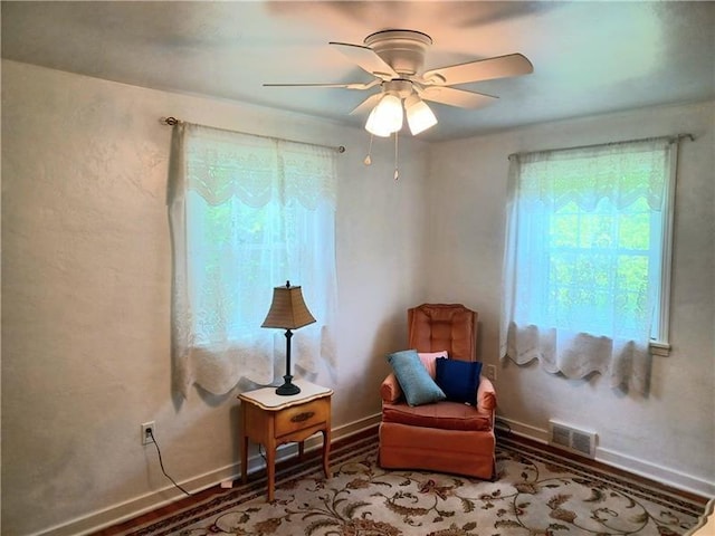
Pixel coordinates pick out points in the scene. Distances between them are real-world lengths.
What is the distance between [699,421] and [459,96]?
2.50 metres

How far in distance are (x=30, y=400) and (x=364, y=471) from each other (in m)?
1.99

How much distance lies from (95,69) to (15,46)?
355 mm

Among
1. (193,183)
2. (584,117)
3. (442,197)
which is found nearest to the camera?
(193,183)

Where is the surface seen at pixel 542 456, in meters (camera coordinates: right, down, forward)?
(1.32, 1.35, 3.47)

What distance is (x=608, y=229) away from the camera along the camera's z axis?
3.28 metres

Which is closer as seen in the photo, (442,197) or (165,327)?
(165,327)

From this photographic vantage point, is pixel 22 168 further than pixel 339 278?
No

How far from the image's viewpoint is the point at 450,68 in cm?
189

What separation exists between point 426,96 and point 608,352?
221 cm

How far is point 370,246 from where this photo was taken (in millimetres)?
3951

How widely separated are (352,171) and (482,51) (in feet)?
5.79

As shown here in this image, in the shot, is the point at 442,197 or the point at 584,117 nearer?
the point at 584,117

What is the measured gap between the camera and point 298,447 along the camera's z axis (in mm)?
3459

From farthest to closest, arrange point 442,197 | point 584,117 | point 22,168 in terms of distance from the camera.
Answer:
point 442,197
point 584,117
point 22,168

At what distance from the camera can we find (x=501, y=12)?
5.68 feet

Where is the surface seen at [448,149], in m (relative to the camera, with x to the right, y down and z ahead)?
(0.80, -1.05, 4.28)

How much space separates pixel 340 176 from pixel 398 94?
1594mm

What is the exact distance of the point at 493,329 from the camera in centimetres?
405

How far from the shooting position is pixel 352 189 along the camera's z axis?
378 centimetres

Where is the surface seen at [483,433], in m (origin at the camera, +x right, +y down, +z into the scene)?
(0.80, 1.05, 3.08)

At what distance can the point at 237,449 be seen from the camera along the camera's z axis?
3174 millimetres

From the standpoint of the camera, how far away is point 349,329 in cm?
381
